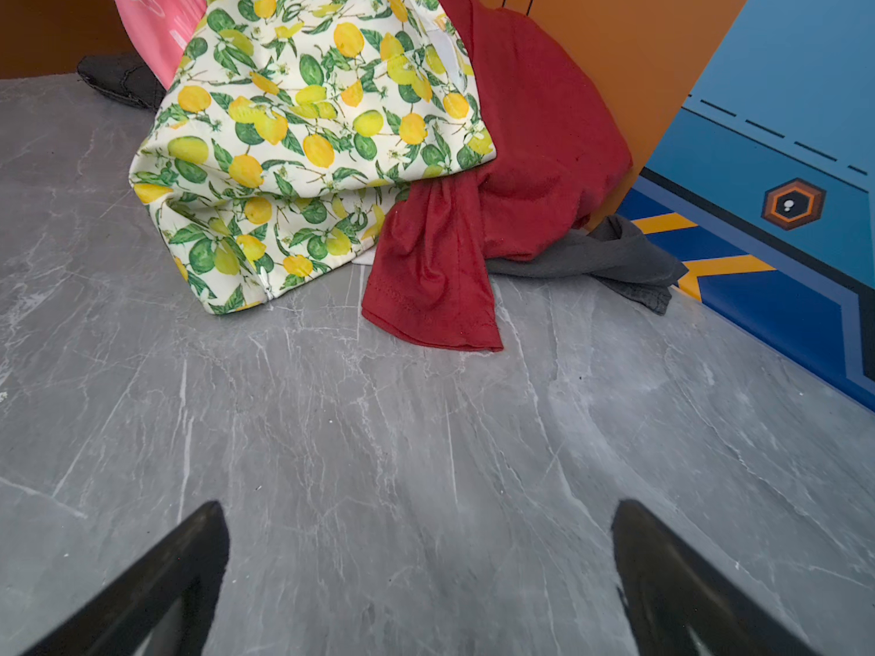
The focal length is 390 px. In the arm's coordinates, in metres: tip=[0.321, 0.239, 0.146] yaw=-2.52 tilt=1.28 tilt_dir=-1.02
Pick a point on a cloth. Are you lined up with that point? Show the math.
Cloth: pixel (508, 207)
Going straight down, the gripper lands at: (357, 623)
Offset right in the picture ≈ 0.100 m
Offset up in the picture ≈ 0.270 m
Picture right, in the arm's axes = (cos(yaw), sin(yaw)) = (cos(-2.52), sin(-2.52)) = (-0.813, -0.582)
Picture up, in the arm's axes = (-sin(yaw), cos(yaw)) = (0.582, -0.813)
Move = offset right × picture right + offset up × picture up = 0.100 × (-0.813, -0.582) + 0.270 × (0.582, -0.813) = (0.076, -0.278) m
Target = tip + move = (0.321, 0.239) + (0.076, -0.278) = (0.397, -0.039) m
Length of the move = √(0.076² + (-0.278)²) = 0.288 m
Lined up (within 0.02 m)? 0.288 ≥ 0.02, so no
